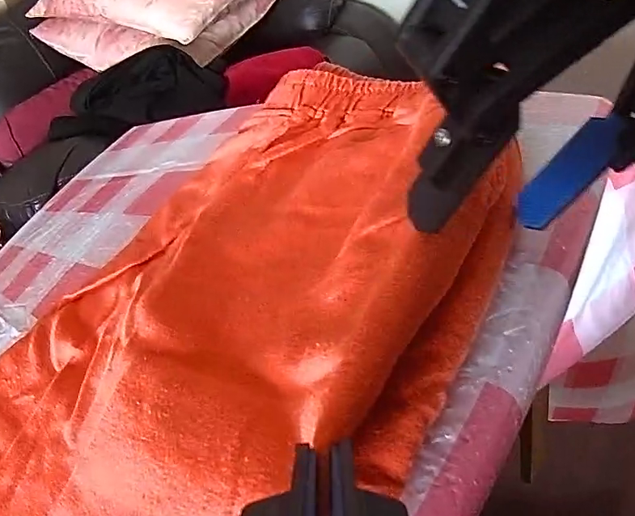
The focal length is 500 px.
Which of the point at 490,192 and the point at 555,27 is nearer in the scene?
the point at 555,27

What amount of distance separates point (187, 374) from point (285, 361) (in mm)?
42

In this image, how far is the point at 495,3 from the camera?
9.2cm

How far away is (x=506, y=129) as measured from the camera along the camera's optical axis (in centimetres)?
13.1

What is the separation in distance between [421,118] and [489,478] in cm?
19.0

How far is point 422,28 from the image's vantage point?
0.346 ft

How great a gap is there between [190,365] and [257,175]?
0.126m

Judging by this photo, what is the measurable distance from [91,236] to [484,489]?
371 mm

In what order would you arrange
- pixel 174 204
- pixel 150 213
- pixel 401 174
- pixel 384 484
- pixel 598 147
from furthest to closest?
pixel 150 213 → pixel 174 204 → pixel 401 174 → pixel 598 147 → pixel 384 484

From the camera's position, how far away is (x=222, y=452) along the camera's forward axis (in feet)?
0.533

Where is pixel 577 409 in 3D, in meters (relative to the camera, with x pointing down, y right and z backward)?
(0.175, 0.319, -0.530)

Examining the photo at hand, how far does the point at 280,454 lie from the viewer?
0.153 m

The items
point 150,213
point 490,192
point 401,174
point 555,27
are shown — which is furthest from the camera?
point 150,213

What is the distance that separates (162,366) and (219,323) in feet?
0.102

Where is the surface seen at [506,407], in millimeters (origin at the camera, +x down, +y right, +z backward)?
(47, 62, -150)

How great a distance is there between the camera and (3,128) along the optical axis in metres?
0.943

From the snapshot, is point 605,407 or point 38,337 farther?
point 605,407

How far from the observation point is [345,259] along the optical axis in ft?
0.671

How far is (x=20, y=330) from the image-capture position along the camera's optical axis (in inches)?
13.12

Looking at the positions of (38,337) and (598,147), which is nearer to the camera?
(598,147)

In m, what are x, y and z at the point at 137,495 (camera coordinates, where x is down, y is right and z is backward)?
(0.086, -0.068, -0.162)

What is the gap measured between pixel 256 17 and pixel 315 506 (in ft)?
3.530

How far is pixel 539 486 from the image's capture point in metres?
0.652
